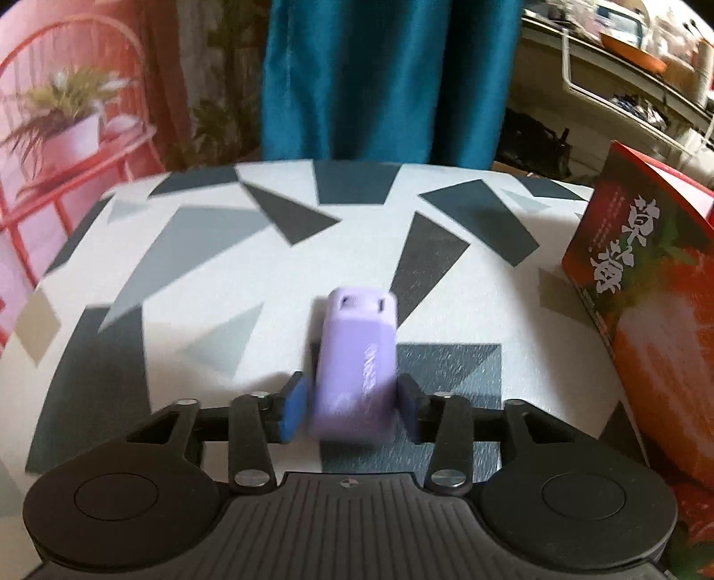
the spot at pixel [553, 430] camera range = 75 millimeters
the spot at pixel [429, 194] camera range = 334 millimeters
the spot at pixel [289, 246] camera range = 260 millimeters
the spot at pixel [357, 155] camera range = 399 millimeters
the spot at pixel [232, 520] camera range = 47 millimeters
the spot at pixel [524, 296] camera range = 237 millimeters
